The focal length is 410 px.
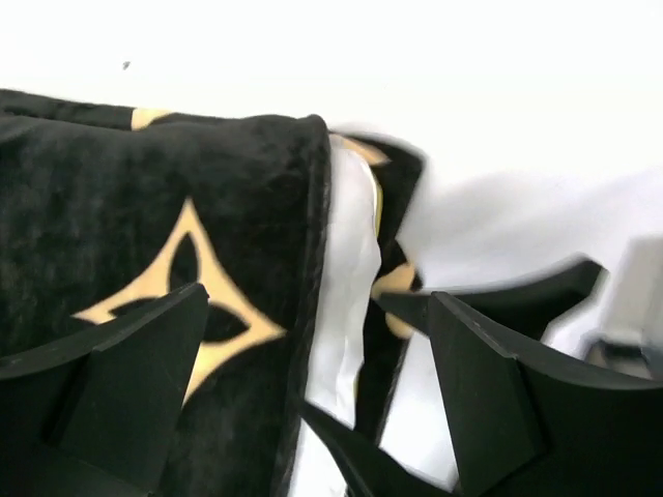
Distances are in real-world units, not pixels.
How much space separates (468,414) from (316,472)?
0.816ft

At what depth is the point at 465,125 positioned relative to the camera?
0.406 meters

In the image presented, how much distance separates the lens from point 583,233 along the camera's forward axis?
393 mm

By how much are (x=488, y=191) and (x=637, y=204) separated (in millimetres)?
147

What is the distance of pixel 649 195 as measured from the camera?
392 mm

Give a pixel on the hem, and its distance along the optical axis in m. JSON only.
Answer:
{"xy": [316, 207], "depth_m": 0.304}

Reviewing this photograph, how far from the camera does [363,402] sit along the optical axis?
0.390 m

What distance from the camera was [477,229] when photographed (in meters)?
0.398

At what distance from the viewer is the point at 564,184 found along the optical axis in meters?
0.396

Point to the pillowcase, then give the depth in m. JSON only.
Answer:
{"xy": [155, 186], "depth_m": 0.304}

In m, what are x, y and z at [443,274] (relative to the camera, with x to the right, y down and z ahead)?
(0.113, 0.024, 0.398)

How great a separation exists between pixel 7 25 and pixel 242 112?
28.2 centimetres

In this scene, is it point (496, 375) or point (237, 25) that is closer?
point (496, 375)

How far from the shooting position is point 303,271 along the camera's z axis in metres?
0.302

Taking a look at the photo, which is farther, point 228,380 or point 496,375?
point 228,380

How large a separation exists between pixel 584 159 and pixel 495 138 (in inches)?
3.56

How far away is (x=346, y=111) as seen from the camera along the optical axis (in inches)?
16.26

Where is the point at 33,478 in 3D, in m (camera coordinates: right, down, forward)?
(-0.052, 0.040, 0.069)

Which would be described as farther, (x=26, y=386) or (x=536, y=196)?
(x=536, y=196)
